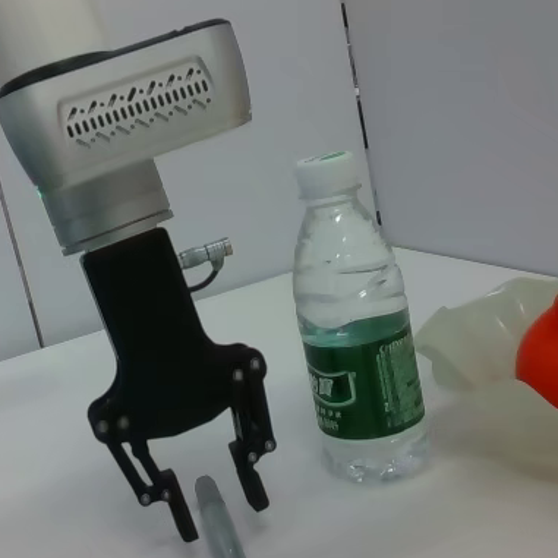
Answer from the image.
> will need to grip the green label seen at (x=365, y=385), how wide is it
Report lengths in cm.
5.7 cm
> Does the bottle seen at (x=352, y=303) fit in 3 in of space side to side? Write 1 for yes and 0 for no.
1
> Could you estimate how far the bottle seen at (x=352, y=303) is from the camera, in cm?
46.6 cm
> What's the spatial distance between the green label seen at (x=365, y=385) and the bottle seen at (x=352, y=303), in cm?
4.5 cm
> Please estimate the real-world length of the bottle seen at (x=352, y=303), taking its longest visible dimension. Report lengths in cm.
18.0 cm
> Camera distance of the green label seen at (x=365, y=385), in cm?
47.2 cm
